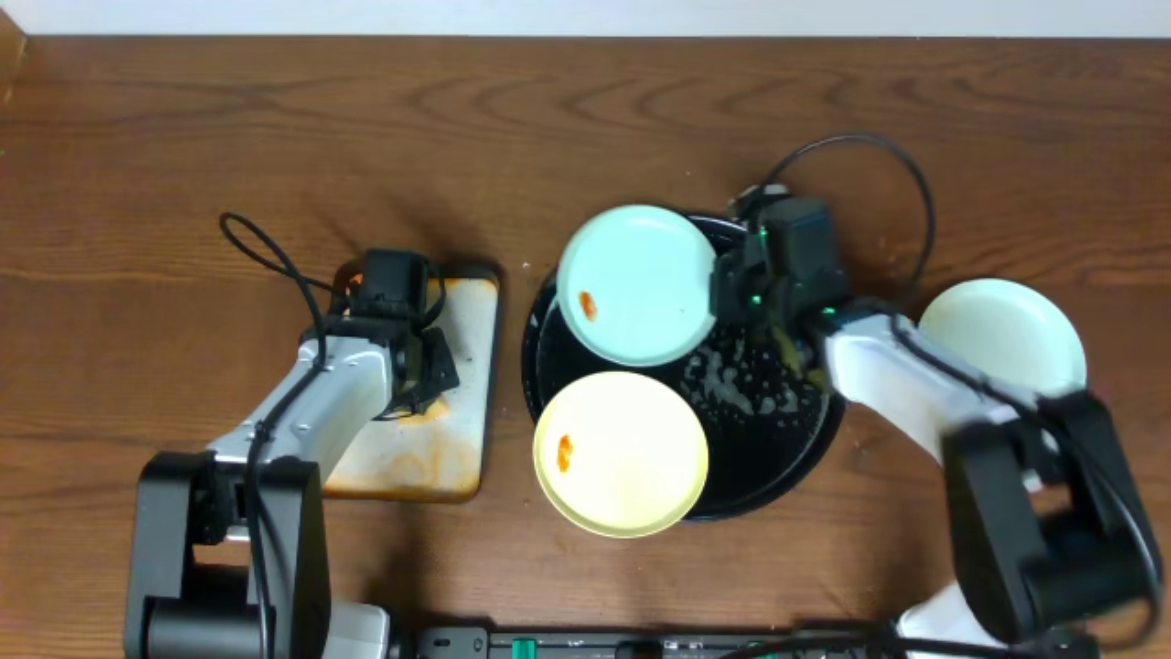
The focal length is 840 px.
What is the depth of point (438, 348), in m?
0.837
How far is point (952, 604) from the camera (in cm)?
58.1
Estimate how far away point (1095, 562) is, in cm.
45.7
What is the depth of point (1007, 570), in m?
0.452
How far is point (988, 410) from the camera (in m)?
0.497
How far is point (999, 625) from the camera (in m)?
0.476
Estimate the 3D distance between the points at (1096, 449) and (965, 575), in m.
0.106
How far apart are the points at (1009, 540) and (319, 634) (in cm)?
39.2
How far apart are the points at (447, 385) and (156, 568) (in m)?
0.403
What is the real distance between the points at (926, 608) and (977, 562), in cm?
17.3
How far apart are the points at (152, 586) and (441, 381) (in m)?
0.405
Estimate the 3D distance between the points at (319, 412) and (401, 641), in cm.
27.2
